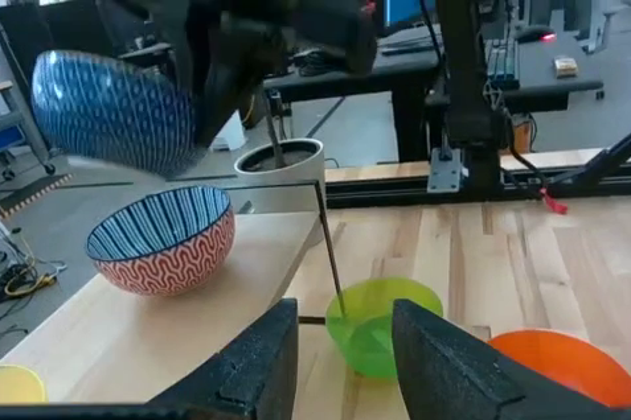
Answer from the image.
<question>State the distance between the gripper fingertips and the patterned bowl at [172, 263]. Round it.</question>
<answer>It measures 22 cm.</answer>
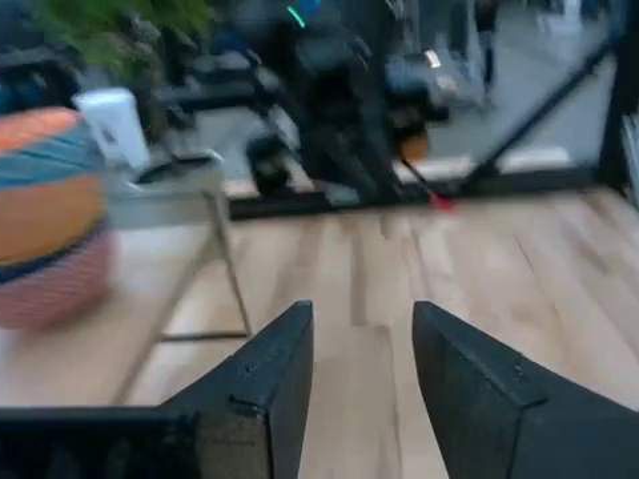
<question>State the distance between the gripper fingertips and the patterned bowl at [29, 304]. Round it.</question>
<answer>It measures 26 cm.</answer>
